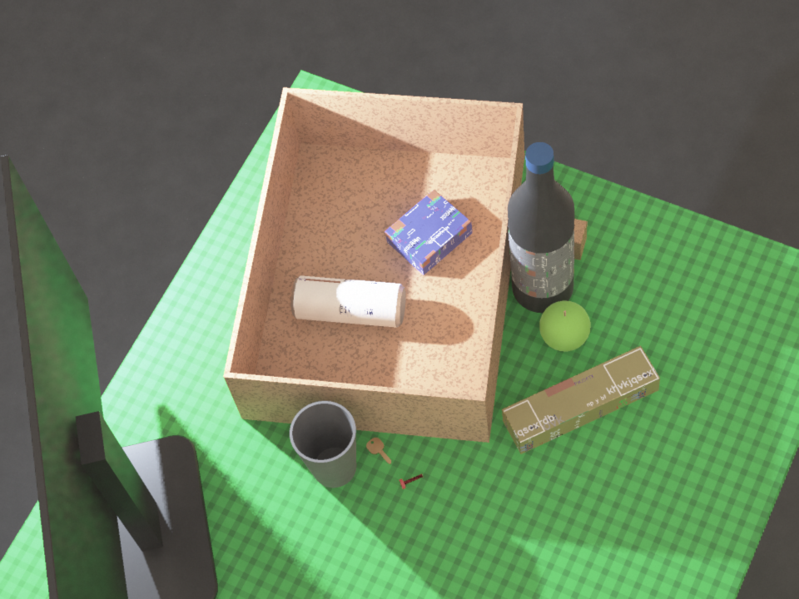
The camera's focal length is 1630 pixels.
Determine whether the cup located at (325, 441) is located at a distance greater than 100 cm from the camera. Yes or no?
yes
From the camera, how far is the key located at (377, 448) (cm)?
193 cm
I'd like the distance from the camera to the surface at (300, 111). I need it in cm.
207 cm
What is the distance between the camera and the box located at (580, 399) (cm)?
190 cm
For the surface at (448, 86) and the surface at (438, 220), how much farther from the camera is the first (cm)?
116 cm
